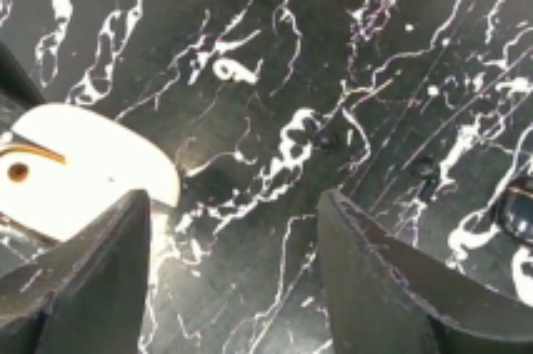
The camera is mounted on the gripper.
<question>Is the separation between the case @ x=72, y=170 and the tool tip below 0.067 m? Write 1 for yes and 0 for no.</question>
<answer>1</answer>
